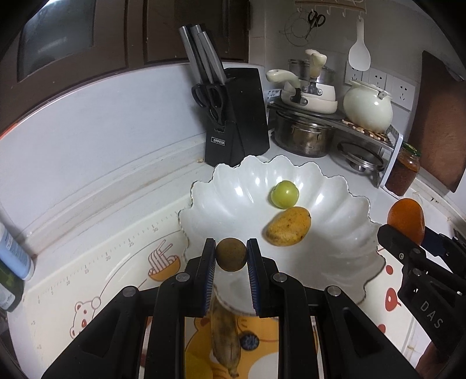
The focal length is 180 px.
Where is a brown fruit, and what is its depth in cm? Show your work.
Pixel: (231, 254)
Endpoints: (231, 237), (231, 272)
Apparent span = 272 − 237 = 35 px
True span ≈ 2.3 cm
Distance from the camera = focal length × true span ÷ apparent span = 180 × 2.3 ÷ 35 = 11.8 cm
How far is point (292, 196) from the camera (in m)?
0.280
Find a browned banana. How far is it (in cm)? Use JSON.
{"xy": [226, 338], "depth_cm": 14.0}
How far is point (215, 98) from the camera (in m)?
0.302
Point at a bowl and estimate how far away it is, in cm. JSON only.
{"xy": [335, 201], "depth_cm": 28.1}
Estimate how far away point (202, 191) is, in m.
0.264
